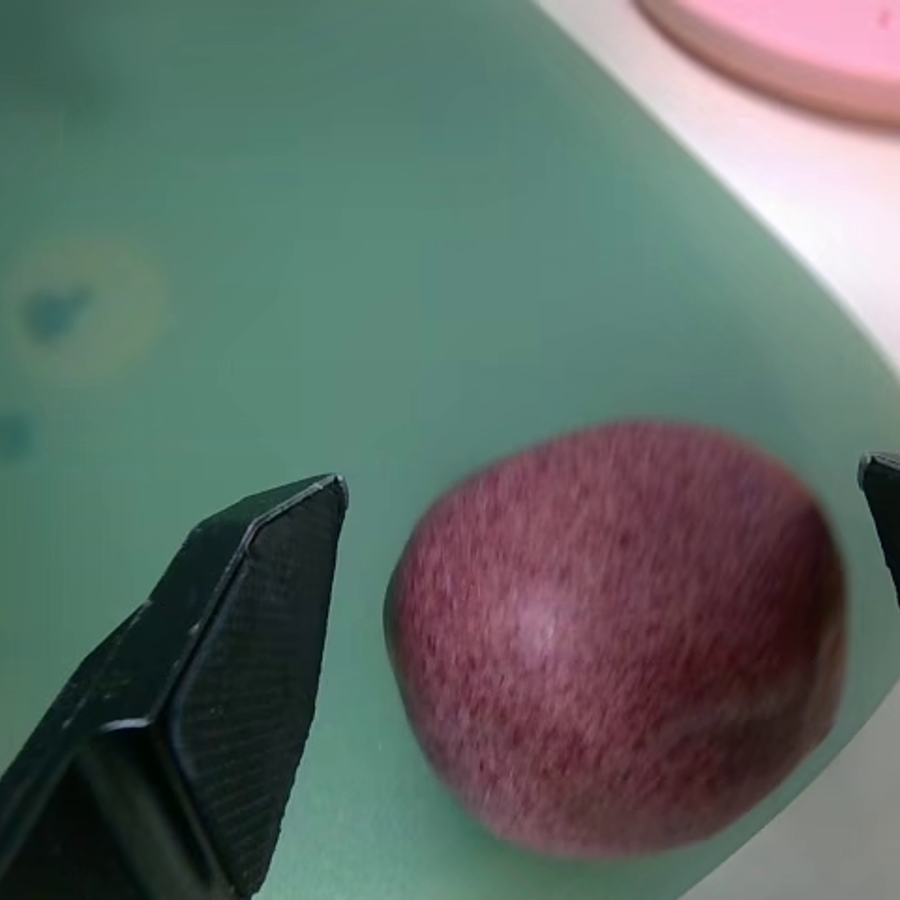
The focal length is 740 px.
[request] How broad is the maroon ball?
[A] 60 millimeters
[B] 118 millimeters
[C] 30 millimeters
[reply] A
